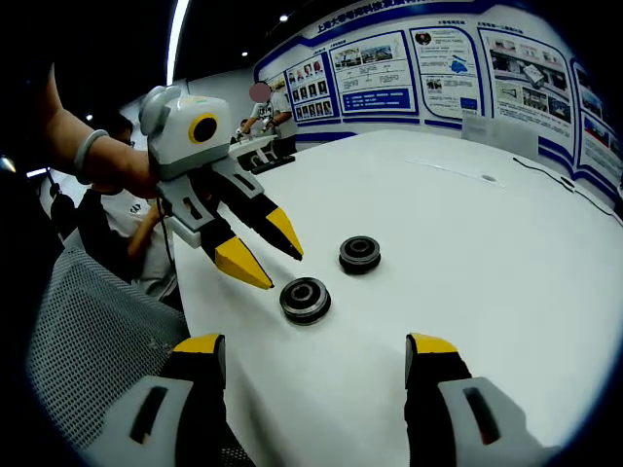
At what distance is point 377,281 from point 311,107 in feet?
11.155

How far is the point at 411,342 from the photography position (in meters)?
0.094

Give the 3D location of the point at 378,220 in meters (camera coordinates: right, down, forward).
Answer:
(0.087, -0.028, 0.276)

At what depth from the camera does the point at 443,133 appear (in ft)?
5.375

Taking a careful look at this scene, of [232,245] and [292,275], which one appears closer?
[232,245]

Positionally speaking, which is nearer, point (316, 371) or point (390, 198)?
point (316, 371)

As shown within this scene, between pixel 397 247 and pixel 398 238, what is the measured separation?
1.8 cm

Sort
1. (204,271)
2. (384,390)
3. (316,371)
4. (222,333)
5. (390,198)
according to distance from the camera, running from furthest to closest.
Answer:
1. (390,198)
2. (204,271)
3. (222,333)
4. (316,371)
5. (384,390)

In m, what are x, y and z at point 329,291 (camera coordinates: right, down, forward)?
(0.013, 0.048, 0.192)

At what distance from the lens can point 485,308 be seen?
0.428ft

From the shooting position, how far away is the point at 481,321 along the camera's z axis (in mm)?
123

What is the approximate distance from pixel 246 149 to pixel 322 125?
1607 millimetres

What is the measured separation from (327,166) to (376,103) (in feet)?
7.180

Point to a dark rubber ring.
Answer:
(304, 313)

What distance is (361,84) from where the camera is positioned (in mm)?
1952

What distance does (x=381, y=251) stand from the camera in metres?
0.224

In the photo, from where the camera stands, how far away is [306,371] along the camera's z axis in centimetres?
13.0

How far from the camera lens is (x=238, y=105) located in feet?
11.748
